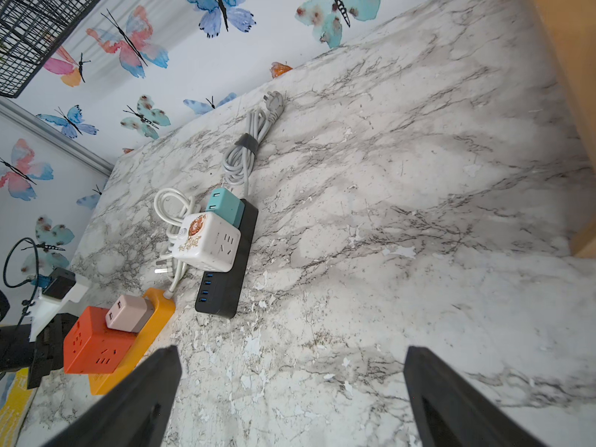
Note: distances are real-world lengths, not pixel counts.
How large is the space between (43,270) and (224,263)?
68.0cm

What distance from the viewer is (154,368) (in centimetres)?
7.9

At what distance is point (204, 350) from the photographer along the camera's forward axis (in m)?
0.337

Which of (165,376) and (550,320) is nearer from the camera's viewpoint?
(165,376)

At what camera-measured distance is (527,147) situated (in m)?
0.263

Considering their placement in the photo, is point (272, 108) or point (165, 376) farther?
point (272, 108)

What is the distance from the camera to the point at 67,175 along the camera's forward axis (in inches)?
27.84

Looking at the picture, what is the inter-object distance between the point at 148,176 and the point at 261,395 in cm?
57.7

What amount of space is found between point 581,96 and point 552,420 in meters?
0.215

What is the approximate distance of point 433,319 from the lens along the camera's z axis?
0.238 m

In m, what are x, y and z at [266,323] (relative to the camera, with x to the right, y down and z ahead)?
(-0.039, 0.116, 0.312)

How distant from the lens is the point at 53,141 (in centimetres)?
67.4

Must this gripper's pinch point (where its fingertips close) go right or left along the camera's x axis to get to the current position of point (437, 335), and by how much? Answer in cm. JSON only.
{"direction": "right", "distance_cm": 12.9}

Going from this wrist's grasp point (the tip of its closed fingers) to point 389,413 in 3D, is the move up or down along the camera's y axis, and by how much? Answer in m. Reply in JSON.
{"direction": "down", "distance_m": 0.105}

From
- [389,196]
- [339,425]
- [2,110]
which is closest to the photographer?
[339,425]

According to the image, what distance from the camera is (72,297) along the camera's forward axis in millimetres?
351

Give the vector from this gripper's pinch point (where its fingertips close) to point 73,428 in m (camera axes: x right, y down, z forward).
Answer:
(-0.049, -0.005, -0.039)

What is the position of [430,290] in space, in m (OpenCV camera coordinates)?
(0.127, 0.060, 0.249)

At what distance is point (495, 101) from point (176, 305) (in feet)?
1.655

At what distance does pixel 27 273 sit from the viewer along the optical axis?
61.2cm

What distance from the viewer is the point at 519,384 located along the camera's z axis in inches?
7.84

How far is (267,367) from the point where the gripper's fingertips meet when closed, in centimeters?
22.1

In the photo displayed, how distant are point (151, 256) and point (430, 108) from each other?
52.5 centimetres

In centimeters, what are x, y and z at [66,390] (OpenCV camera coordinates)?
(-42.0, 28.3, 43.1)

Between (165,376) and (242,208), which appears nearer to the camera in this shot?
(165,376)

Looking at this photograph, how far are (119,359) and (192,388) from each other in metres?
0.133

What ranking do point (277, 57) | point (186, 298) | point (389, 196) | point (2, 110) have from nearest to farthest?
point (389, 196) < point (186, 298) < point (277, 57) < point (2, 110)
